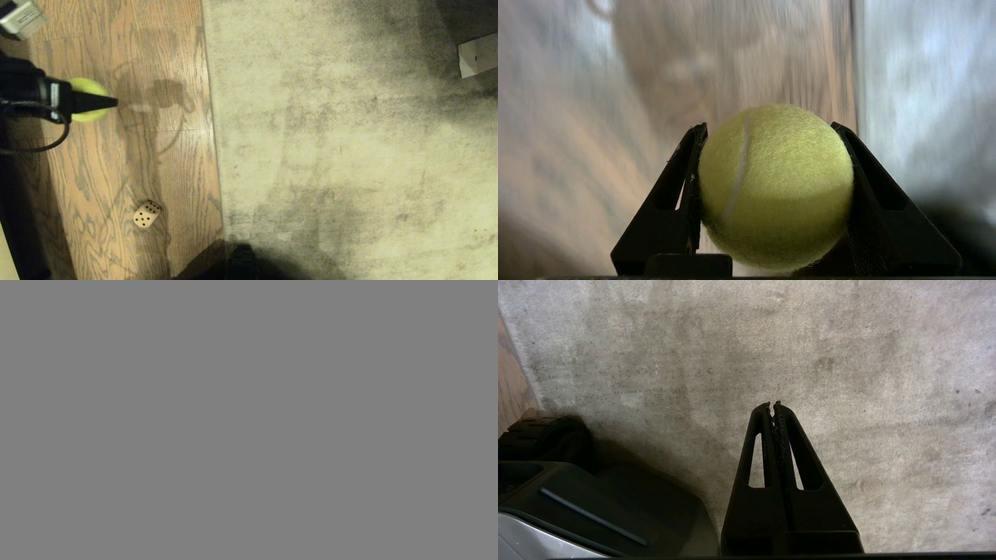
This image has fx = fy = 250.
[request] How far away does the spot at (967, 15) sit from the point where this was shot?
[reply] About 0.335 m
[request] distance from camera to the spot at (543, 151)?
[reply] About 0.280 m
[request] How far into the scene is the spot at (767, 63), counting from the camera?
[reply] About 0.298 m
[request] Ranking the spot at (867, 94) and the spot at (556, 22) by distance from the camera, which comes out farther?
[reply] The spot at (867, 94)
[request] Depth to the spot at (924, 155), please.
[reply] About 0.494 m
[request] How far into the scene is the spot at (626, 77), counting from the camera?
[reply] About 0.262 m
